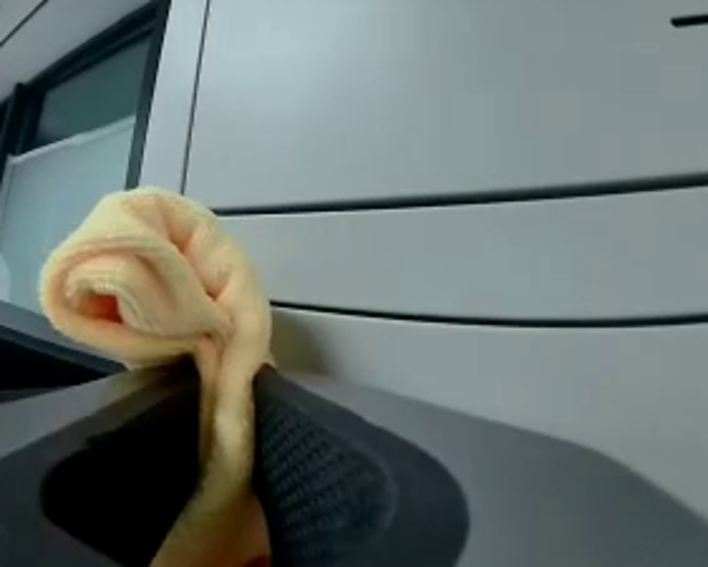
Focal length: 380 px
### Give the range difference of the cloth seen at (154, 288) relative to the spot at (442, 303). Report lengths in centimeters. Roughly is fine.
-2

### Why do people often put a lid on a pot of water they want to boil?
A lid keeps the heat in, so the water boils faster.

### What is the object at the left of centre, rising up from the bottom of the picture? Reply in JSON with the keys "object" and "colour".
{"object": "cloth", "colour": "pale yellow-orange"}

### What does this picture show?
It shows a gripper holding a folded, pale yellow-orange cloth in front of light grey panels.

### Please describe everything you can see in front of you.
A pale yellow-orange cloth is bunched up and pinched in the dark gripper at the bottom of the view. Behind it are smooth light grey panels separated by dark, slightly curved lines. At the upper left there is a dark-framed opening or pane with a paler area in its lower part.

